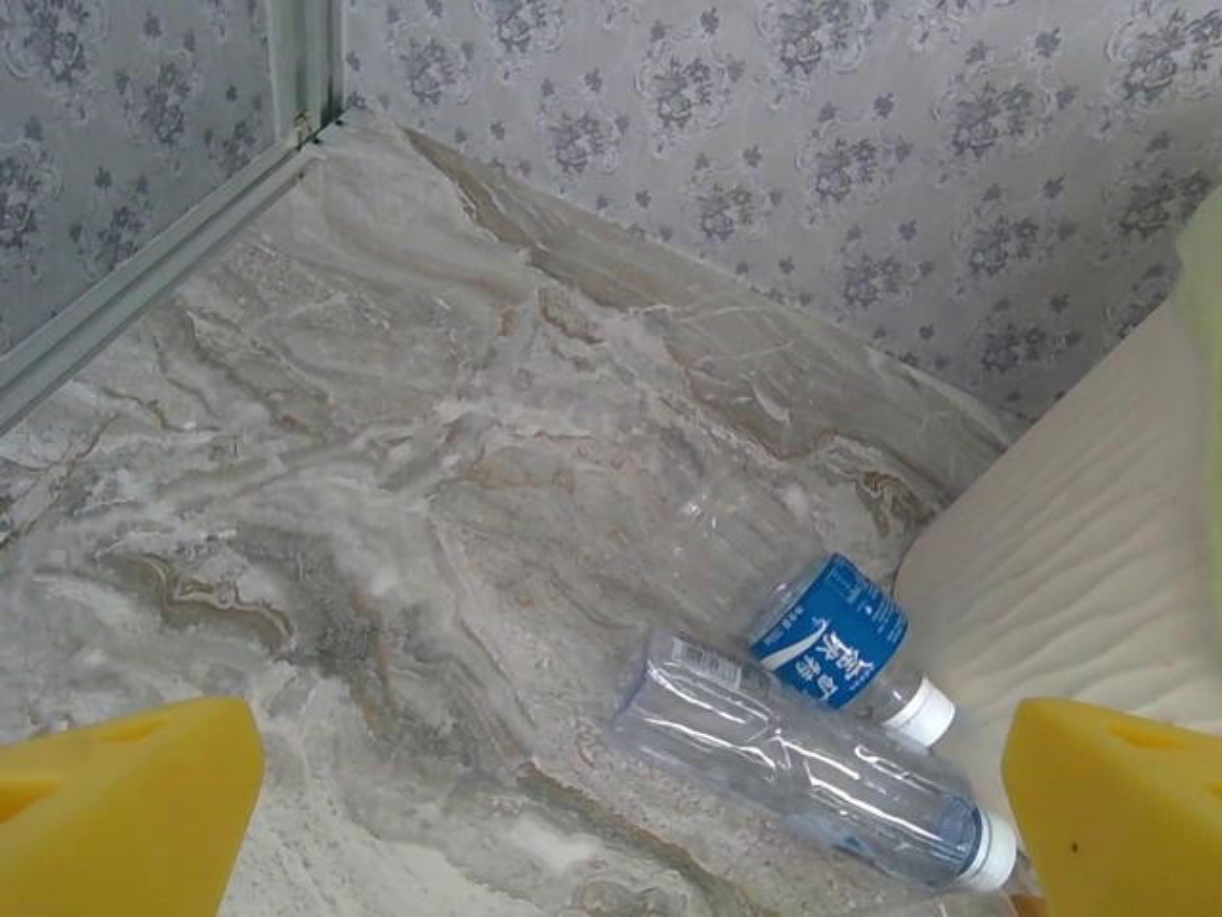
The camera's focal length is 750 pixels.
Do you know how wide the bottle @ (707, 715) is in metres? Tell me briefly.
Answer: 0.055 m wide.
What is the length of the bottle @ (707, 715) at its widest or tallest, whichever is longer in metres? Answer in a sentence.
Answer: My estimate is 0.181 m.
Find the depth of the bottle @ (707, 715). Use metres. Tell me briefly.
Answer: Approximately 0.309 m.
